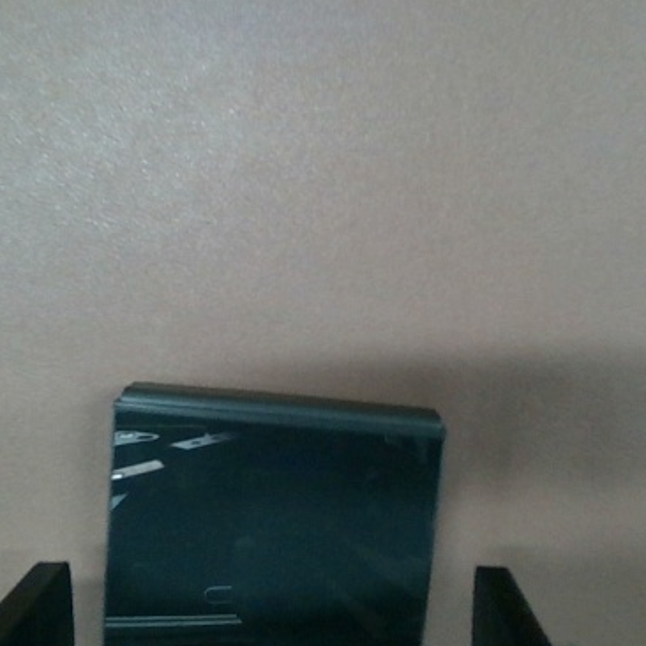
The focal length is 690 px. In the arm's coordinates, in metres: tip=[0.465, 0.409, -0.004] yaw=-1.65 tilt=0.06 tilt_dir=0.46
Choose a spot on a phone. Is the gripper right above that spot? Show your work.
Phone: at (270, 570)
Going straight down, the gripper lands at: (278, 583)
Error right in the image: about -0.001 m
Error up in the image: about 0.007 m
Image right, in the arm's axes = (cos(yaw), sin(yaw)) = (cos(-1.65), sin(-1.65)) = (-0.079, -0.997)
Image up, in the arm's axes = (-sin(yaw), cos(yaw)) = (0.997, -0.079)
Move = error right * image right + error up * image up = -0.001 * (-0.079, -0.997) + 0.007 * (0.997, -0.079) = (0.007, 0.000) m
New position = tip + move = (0.465, 0.409) + (0.007, 0.000) = (0.472, 0.409) m
Distance to move = sqrt(0.007^2 + 0.000^2) = 0.007 m
Lined up (within 0.02 m)? 0.007 < 0.02, so yes
